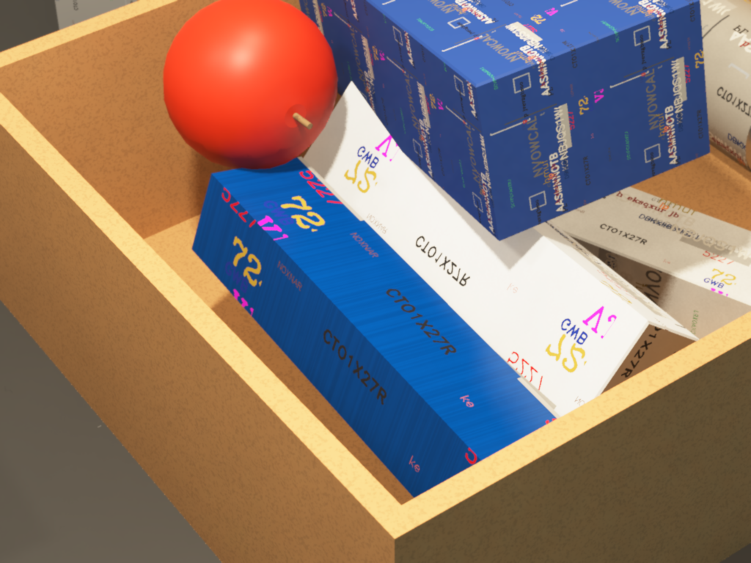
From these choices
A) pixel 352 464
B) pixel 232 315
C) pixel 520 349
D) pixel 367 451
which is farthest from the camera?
pixel 232 315

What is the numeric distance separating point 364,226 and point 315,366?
0.211 feet

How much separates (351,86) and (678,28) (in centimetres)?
15.5

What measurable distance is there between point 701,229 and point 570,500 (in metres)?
0.217

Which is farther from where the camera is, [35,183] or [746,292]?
[746,292]

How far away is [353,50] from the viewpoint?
2.398 feet

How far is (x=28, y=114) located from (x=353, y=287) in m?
0.165

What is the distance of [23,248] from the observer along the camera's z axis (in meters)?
0.729

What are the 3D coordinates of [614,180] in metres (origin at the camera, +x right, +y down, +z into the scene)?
(0.090, -0.038, 0.671)

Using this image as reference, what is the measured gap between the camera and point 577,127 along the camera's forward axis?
2.136 ft

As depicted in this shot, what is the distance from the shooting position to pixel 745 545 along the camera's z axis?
0.681 meters

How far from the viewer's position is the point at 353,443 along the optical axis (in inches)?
28.31

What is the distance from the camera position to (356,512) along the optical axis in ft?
1.792

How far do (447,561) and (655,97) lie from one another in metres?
0.204

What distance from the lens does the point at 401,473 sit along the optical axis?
0.650 m

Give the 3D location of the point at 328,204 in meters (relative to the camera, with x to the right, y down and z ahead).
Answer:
(-0.019, -0.031, 0.713)

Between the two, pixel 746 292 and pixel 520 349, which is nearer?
pixel 520 349

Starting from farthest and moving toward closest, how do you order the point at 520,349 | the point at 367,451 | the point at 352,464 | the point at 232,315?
the point at 232,315 > the point at 367,451 > the point at 520,349 > the point at 352,464

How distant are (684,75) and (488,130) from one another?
0.083 metres

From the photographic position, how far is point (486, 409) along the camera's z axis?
0.636 metres

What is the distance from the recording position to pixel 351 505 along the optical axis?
54.7 centimetres

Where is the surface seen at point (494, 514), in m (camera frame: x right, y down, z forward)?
(0.037, 0.073, 0.557)

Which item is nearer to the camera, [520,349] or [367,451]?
[520,349]
